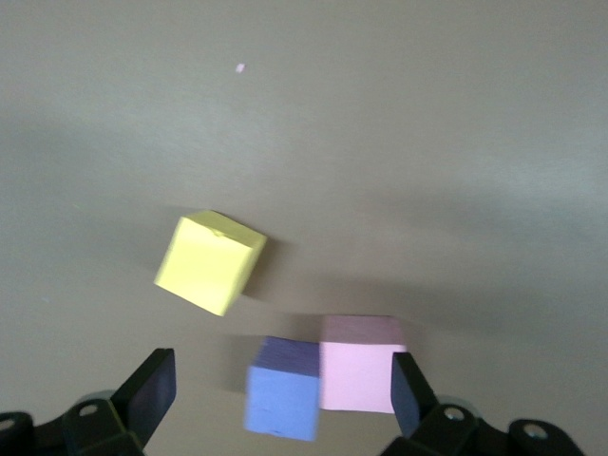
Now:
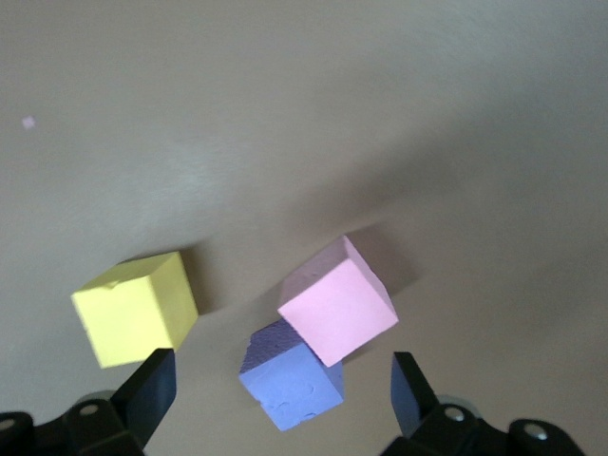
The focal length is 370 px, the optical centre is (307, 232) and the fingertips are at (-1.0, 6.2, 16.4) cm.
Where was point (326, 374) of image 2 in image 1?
[313, 412]
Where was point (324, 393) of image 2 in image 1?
[301, 425]
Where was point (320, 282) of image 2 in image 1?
[367, 346]
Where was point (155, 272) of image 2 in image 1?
[253, 247]
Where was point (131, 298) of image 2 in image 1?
[224, 254]
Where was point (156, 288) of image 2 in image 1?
[245, 259]
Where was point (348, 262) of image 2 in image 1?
[397, 347]
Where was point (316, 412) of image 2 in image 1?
[284, 434]
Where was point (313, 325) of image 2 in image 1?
[336, 371]
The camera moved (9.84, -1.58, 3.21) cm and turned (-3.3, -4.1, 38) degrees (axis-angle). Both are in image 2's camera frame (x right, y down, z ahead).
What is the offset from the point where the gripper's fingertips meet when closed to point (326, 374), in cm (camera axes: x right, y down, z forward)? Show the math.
In image 1: (313, 412)
Lens distortion: small
Without the rotation = (313, 412) rotated by (3.3, 4.1, -38) degrees = (439, 341)
Parallax in x = 439 − 326 = 113 px
Pixels from centre = 439 − 307 = 132 px
Depth = (focal length × move right − pixels from centre × move ahead) ÷ parallax = (370 × 9.84 − 132 × 3.21) ÷ 113 = (3640.8 − 423.72) ÷ 113 = 3217.08 ÷ 113 = 28.5 cm
Right of the camera ≈ 1.5 cm
Down from the camera ≈ 11.1 cm
Offset = (right, down, depth) − fingertips = (1.5, 11.1, 28.5) − (-1.0, 6.2, 16.4) = (2.5, 4.9, 12.1) cm
Between the fingers? no
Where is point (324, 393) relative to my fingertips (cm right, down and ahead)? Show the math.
In image 1: (301, 425)
Lens distortion: small
Without the rotation = (301, 425) rotated by (3.3, 4.1, -38) degrees = (437, 358)
Parallax in x = 437 − 324 = 113 px
Pixels from centre = 437 − 307 = 130 px
Depth = (focal length × move right − pixels from centre × move ahead) ÷ parallax = (370 × 9.84 − 130 × 3.21) ÷ 113 = (3640.8 − 417.3) ÷ 113 = 3223.5 ÷ 113 = 28.5 cm
Right of the camera ≈ 1.4 cm
Down from the camera ≈ 12.6 cm
Offset = (right, down, depth) − fingertips = (1.4, 12.6, 28.5) − (-1.0, 6.2, 16.4) = (2.4, 6.4, 12.1) cm
Between the fingers? no
